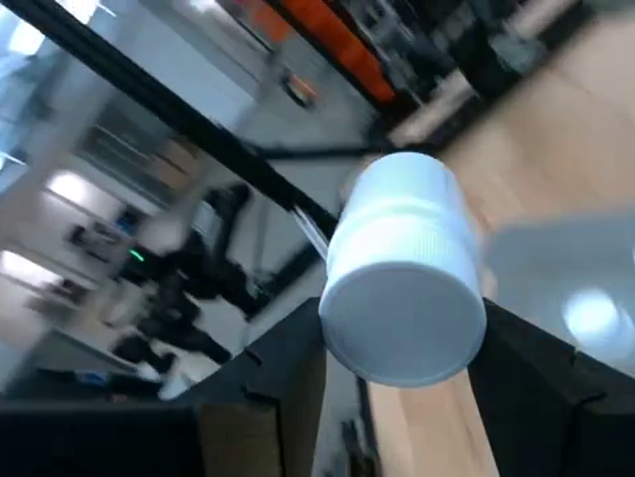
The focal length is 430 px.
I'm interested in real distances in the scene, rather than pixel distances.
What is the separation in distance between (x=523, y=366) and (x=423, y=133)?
741 millimetres

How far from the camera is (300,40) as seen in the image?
3149 millimetres

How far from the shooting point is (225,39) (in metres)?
4.604

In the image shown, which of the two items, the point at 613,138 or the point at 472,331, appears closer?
the point at 472,331

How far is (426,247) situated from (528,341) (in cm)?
2.6

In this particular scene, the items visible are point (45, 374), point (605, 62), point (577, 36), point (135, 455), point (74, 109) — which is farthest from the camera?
point (74, 109)

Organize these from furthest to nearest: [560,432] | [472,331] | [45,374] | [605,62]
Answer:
[45,374]
[605,62]
[472,331]
[560,432]

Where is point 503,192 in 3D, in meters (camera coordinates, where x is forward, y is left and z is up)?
(0.548, -0.248, 0.061)

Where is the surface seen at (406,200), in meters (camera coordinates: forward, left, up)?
(0.100, -0.021, 0.009)

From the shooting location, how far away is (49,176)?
469.2cm

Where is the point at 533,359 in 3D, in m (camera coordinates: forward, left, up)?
(0.068, -0.036, -0.020)

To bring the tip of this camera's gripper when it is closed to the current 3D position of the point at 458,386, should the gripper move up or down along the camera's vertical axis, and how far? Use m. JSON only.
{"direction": "down", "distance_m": 0.135}

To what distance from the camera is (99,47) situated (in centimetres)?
63.6

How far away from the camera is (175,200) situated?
5.039 meters

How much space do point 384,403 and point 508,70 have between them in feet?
1.731

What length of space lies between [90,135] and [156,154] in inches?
26.11

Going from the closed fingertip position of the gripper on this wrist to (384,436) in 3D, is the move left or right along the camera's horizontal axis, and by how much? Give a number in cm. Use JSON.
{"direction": "right", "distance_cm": 5.6}

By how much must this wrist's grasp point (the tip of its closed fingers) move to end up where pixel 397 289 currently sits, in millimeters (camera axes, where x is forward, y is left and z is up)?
(-23, 3, 9)

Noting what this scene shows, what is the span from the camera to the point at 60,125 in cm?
458.8

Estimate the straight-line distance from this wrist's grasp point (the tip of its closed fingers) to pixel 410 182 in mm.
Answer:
35

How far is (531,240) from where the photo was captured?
1.279 ft

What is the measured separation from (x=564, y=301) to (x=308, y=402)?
390 mm

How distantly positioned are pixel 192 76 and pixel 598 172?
4946mm

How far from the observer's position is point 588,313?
0.961ft

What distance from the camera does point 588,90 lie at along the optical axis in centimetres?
52.8

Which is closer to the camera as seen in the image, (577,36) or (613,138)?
(613,138)

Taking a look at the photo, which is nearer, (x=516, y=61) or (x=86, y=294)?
(x=516, y=61)
